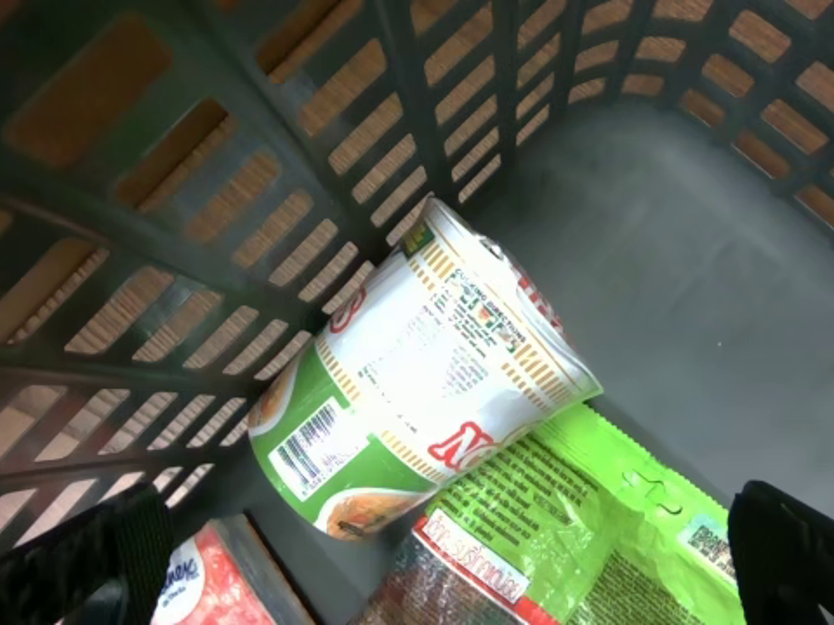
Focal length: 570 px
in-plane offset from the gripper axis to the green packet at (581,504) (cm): right 5.4, down 10.2
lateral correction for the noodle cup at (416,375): left
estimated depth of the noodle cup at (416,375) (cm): 18.1
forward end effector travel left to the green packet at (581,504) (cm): 10.5
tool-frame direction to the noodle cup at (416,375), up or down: down
